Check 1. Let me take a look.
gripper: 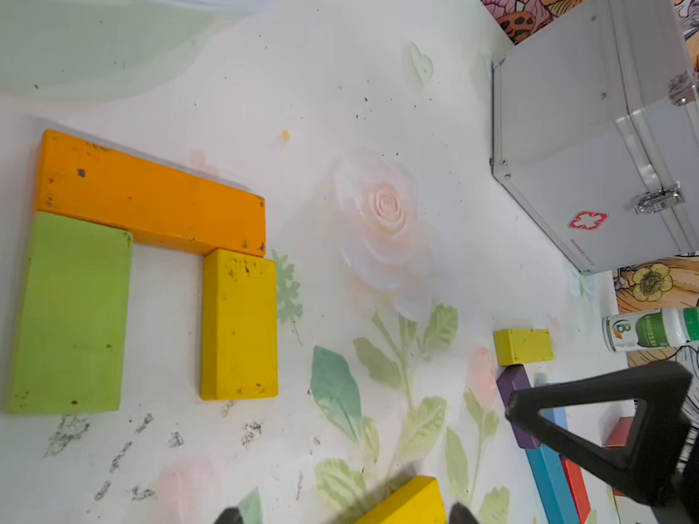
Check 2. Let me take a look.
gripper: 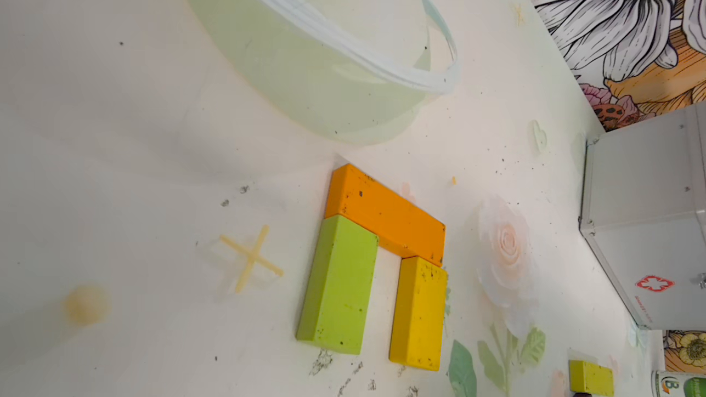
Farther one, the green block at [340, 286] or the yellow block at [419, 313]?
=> the yellow block
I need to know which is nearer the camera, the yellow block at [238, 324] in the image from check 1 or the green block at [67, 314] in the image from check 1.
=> the green block
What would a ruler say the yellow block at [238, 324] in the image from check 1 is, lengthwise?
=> about 5.9 centimetres
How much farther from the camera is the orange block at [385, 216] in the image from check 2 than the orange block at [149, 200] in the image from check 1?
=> 5.1 centimetres
